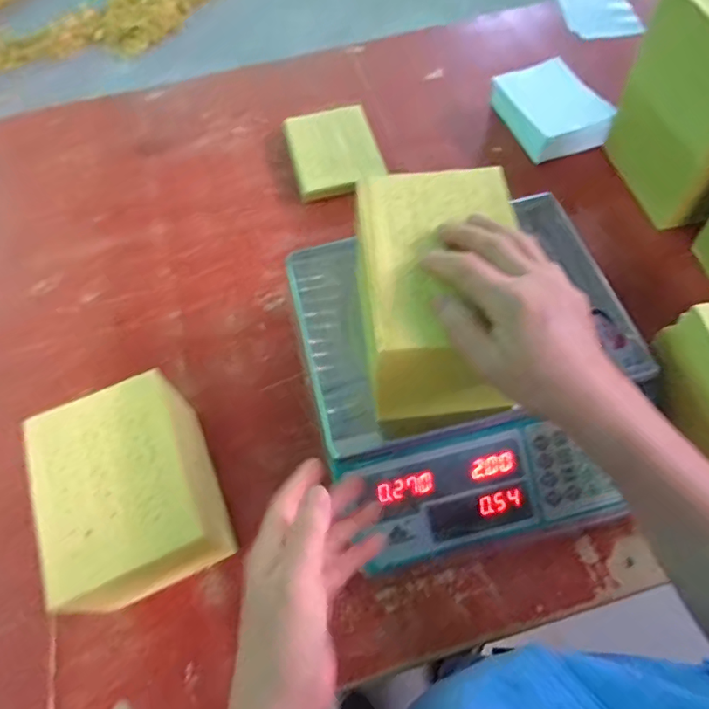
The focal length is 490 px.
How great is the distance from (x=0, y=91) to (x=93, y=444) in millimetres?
2404

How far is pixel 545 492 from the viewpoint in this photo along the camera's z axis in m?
0.436

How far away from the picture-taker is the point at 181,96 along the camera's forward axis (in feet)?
2.603

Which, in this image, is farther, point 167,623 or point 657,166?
point 657,166

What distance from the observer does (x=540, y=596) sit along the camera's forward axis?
0.439m

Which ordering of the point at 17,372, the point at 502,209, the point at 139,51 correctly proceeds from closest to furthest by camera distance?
the point at 502,209 < the point at 17,372 < the point at 139,51

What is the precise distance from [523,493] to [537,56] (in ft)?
2.516

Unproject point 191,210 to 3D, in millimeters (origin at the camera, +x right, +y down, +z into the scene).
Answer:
(-228, -201, 685)

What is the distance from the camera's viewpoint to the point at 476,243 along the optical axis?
1.107 ft

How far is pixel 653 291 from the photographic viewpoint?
1.946 ft

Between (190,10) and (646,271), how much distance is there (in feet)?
8.152

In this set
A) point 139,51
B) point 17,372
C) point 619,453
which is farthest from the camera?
point 139,51

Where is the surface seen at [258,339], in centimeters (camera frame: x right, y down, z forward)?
(-11.3, -1.8, 57.7)

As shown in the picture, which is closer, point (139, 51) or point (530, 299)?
point (530, 299)

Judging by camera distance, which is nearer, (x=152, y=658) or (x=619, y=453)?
(x=619, y=453)

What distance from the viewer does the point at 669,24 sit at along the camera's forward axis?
1.672ft

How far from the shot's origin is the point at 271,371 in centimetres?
55.1

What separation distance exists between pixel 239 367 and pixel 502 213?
13.05 inches

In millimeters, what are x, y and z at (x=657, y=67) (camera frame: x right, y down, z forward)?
(342, -323, 551)

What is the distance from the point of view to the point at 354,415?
1.415 feet

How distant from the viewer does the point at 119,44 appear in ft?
7.061

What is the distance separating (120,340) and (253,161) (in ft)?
1.052

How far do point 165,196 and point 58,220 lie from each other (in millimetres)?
151
